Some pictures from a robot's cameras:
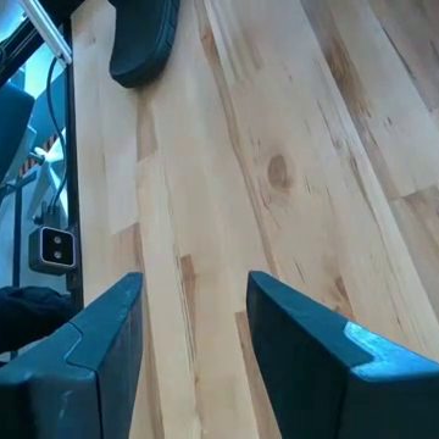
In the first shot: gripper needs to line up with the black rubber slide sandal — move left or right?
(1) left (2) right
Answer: (1)
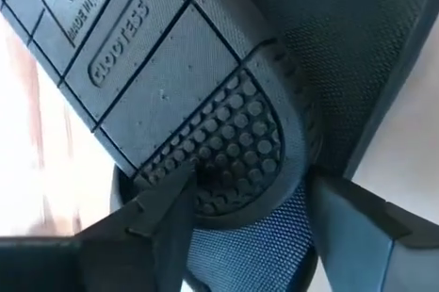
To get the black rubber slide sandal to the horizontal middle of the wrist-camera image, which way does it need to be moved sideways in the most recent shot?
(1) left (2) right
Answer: (2)
